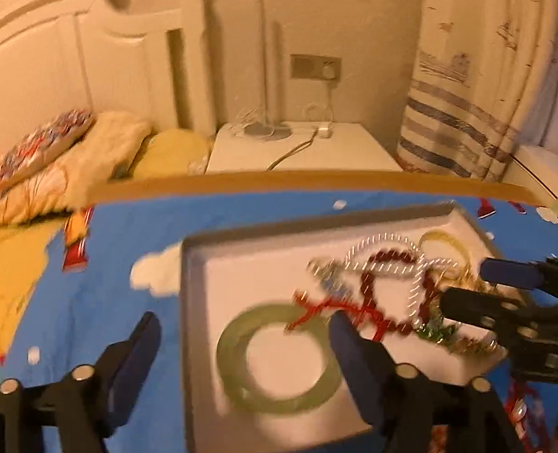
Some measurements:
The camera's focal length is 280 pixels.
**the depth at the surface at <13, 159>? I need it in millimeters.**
519 millimeters.

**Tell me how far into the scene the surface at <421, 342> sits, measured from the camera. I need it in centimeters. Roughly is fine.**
18 centimeters.

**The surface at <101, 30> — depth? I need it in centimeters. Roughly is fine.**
62 centimeters.

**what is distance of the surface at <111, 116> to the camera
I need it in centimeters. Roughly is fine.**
75 centimeters.

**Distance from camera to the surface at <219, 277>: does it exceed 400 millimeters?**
No.

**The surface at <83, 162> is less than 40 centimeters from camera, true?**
No.

